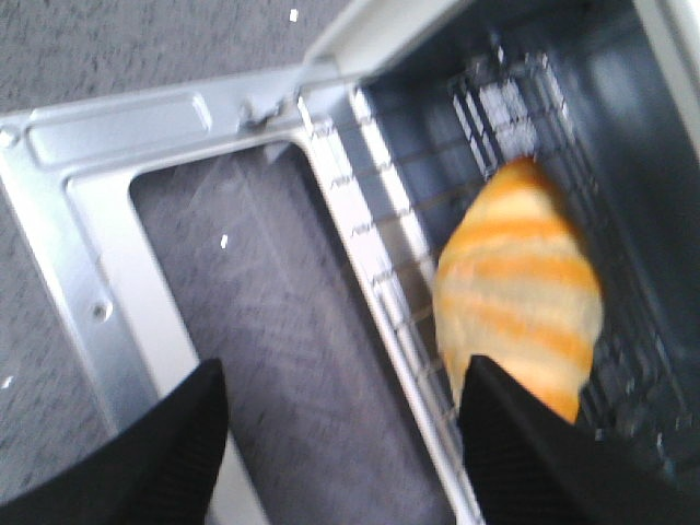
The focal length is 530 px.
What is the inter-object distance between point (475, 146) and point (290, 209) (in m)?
0.127

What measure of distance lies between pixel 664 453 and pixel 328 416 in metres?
0.180

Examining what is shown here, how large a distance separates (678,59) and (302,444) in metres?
0.227

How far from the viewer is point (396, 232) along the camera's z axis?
11.08 inches

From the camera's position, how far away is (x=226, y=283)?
269 mm

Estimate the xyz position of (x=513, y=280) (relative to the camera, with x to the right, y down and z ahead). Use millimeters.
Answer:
(65, 12, 217)

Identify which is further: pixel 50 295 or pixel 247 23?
pixel 247 23

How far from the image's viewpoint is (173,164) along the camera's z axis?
0.810 feet

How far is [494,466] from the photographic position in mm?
98

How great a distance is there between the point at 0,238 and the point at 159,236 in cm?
6.3

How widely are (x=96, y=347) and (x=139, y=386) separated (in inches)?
0.86

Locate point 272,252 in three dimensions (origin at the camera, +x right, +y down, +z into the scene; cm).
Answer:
(-4.3, 0.1, 28.6)

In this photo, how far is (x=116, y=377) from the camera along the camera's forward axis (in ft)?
0.671

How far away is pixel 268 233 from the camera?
0.287 meters

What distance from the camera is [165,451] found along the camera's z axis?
0.259ft

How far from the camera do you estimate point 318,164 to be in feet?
0.879

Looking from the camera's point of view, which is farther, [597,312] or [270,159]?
[270,159]

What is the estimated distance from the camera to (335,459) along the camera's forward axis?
28.2cm

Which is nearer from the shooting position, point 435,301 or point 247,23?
point 435,301

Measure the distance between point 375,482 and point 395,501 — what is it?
17 millimetres

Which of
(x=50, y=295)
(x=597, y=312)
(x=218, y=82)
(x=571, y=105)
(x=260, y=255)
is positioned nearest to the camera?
(x=50, y=295)

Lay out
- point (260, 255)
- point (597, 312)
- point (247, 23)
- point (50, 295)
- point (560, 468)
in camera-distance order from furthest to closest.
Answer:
point (247, 23) → point (260, 255) → point (597, 312) → point (50, 295) → point (560, 468)

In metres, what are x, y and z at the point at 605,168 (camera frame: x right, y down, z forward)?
(0.176, -0.058, 0.378)
